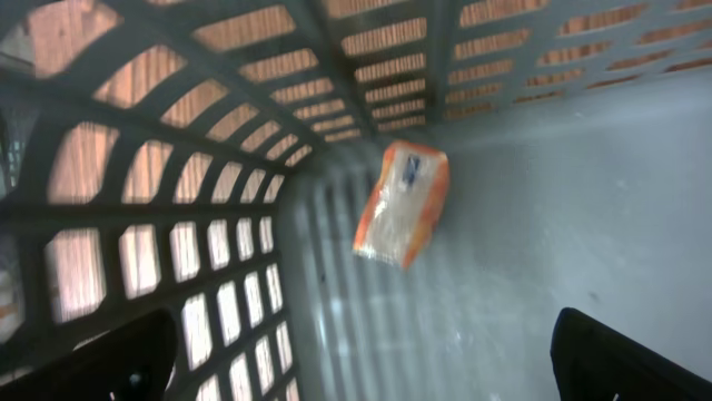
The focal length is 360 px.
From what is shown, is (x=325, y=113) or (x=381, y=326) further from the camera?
(x=381, y=326)

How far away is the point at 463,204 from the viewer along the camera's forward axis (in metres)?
0.221

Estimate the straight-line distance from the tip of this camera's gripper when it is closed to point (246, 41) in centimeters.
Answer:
8.6

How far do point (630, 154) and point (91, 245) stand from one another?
261 mm

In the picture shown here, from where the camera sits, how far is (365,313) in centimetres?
23.2

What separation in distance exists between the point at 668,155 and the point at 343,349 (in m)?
0.225

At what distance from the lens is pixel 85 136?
0.102 metres

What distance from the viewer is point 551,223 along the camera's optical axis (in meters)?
0.213

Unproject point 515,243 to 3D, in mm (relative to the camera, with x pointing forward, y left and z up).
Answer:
(217, -95, -25)

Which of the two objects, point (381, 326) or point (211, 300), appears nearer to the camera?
point (211, 300)

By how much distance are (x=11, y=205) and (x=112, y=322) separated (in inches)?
1.78

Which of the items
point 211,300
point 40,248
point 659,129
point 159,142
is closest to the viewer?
point 40,248

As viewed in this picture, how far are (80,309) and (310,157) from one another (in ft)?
0.469

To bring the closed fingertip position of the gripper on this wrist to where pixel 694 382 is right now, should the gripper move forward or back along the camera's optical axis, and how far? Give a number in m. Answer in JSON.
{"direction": "back", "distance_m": 0.035}

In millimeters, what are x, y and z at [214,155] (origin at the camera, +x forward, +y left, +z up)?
(154, 62, 20)

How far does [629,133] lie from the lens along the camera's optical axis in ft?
0.675

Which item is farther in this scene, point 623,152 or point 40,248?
point 623,152

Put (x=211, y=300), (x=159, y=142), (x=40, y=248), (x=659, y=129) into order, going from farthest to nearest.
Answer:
(x=659, y=129) > (x=211, y=300) > (x=159, y=142) > (x=40, y=248)

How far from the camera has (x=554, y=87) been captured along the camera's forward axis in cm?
18.1

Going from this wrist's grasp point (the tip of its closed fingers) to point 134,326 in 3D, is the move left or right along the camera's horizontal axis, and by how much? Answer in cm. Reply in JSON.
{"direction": "left", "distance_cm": 4.8}

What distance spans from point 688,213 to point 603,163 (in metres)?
0.053

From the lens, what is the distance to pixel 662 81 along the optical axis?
19.4 cm

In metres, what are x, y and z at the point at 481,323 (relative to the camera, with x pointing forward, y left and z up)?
(0.220, -0.075, -0.075)

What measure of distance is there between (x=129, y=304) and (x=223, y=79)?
0.082 m

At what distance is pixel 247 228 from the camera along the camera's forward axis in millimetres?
197

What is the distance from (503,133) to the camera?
0.215 m

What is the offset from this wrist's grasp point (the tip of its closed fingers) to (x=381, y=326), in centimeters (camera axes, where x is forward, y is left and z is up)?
(13.5, -1.6, -4.7)
